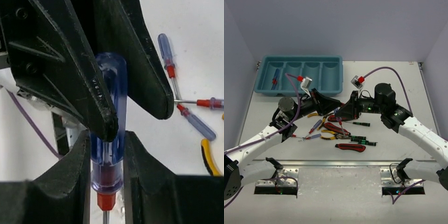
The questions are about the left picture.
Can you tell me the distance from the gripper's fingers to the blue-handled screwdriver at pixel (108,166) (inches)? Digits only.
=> 0.7
